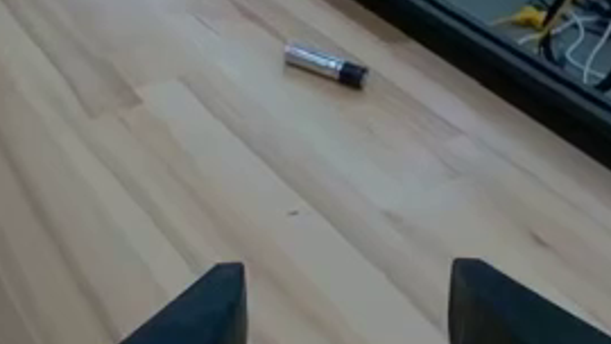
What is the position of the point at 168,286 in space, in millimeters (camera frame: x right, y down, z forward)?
(-47, 39, 254)

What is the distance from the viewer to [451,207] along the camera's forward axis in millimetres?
304

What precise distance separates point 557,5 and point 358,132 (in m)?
1.838

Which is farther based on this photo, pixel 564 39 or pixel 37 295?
pixel 564 39

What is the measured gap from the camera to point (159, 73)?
35.7 cm

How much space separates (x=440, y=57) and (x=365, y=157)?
10.2cm

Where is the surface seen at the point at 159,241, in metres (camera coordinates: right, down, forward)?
(-0.054, 0.025, 0.270)

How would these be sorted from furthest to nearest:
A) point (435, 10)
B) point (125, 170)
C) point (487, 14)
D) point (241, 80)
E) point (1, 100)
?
point (487, 14), point (435, 10), point (241, 80), point (1, 100), point (125, 170)

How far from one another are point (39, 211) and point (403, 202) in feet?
0.467

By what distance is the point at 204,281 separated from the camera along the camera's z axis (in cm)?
10.2

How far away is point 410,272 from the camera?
272 millimetres

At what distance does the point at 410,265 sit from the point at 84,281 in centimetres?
11.7

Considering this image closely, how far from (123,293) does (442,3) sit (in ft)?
0.801

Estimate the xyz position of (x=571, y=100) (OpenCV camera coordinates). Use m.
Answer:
(0.121, -0.032, 0.344)

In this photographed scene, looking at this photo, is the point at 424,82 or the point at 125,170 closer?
the point at 125,170

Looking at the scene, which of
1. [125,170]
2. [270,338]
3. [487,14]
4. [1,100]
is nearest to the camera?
[270,338]

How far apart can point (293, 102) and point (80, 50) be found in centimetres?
11.1

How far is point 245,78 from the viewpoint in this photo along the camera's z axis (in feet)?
1.186

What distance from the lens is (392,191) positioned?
0.307m

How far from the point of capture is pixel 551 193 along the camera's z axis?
31.8 centimetres

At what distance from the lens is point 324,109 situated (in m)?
0.348

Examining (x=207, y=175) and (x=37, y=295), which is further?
(x=207, y=175)

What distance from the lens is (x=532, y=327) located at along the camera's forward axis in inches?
3.32
